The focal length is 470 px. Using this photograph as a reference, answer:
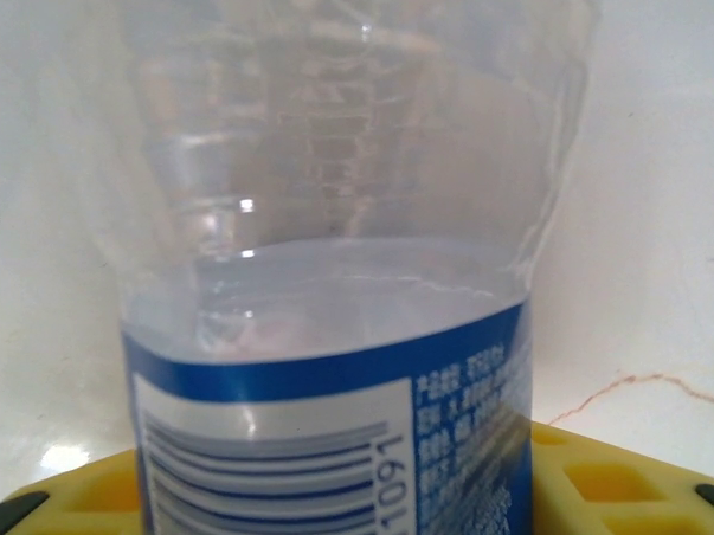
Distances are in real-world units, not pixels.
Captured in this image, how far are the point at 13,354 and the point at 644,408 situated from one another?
14.3 cm

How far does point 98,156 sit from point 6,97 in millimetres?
18

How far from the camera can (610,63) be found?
9.9 centimetres

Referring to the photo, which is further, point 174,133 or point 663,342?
point 663,342

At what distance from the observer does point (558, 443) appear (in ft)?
0.25

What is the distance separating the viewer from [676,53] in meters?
0.10

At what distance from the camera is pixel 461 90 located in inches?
3.81

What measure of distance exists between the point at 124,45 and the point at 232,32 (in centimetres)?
2.0

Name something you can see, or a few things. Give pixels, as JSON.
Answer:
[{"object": "blue-label bottle", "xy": [338, 374]}]

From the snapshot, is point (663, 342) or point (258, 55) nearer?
point (258, 55)

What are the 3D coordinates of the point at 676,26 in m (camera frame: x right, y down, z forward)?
(0.070, -0.053, 0.100)

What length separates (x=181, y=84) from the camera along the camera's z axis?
8.8cm

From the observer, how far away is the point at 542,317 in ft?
0.35

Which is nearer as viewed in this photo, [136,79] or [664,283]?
[136,79]

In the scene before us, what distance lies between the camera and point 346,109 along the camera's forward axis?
0.09 meters

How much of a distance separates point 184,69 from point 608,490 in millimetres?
103

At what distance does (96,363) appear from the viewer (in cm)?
9.4

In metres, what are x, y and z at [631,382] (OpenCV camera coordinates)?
(0.068, 0.028, 0.113)
